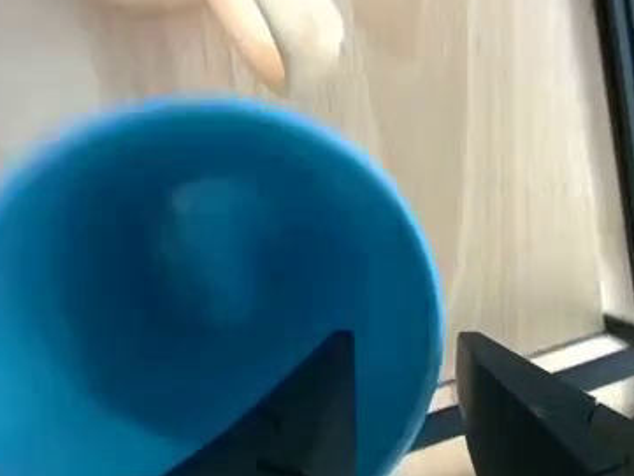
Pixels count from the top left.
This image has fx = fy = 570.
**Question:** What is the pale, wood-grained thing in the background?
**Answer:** It looks like a light wooden surface, such as a tabletop.

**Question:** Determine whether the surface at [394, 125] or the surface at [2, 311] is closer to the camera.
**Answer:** surface at [2, 311]

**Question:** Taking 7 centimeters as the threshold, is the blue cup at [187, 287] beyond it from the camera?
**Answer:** Yes

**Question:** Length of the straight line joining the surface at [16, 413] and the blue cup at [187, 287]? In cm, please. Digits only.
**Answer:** 6.0

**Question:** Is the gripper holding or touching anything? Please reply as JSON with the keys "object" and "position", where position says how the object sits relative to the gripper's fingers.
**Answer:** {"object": "blue cup", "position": "rim between the two fingers"}

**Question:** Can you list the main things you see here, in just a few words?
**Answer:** Blue cup, black gripper fingers, pale wooden surface, black strips, rounded cream and orange shapes.

